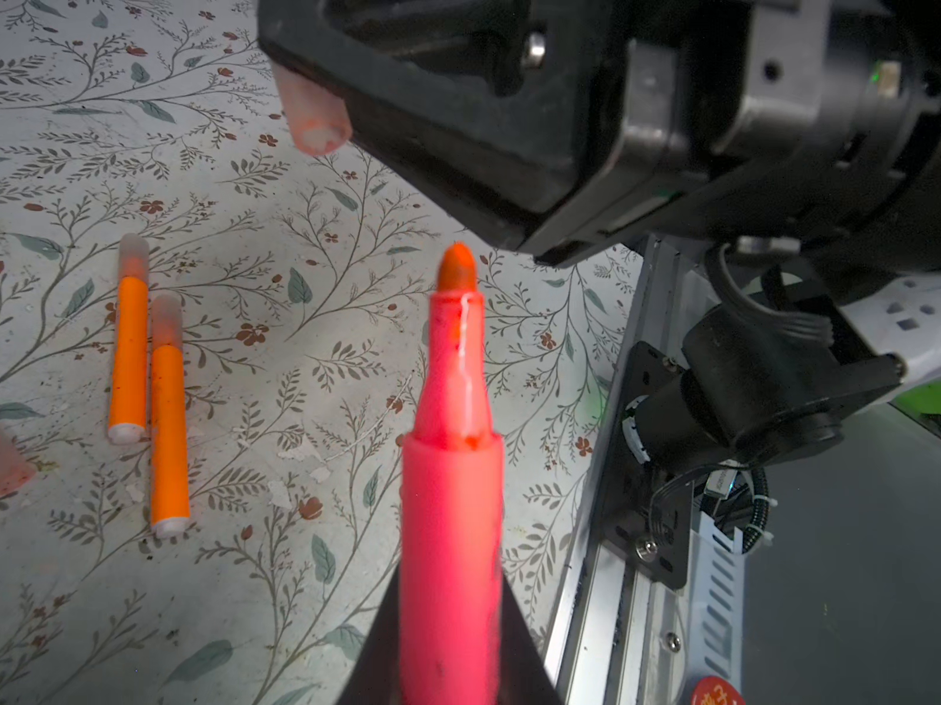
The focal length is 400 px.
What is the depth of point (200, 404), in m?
0.233
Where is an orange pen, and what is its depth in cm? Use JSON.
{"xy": [167, 385], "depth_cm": 21.9}
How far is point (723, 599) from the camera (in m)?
0.278
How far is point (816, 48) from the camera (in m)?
0.063
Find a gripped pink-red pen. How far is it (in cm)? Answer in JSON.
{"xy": [466, 568], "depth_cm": 5.5}
